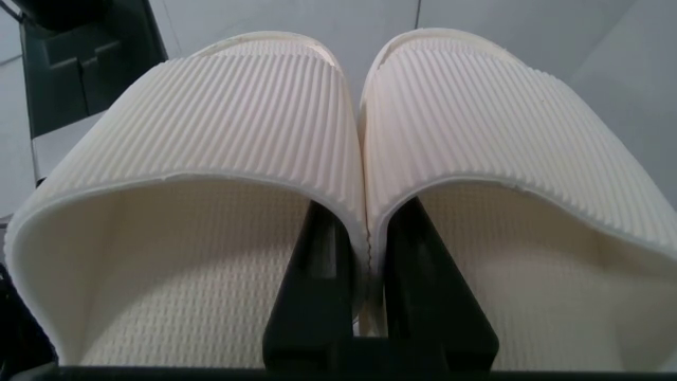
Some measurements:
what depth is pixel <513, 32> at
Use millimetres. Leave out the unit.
350
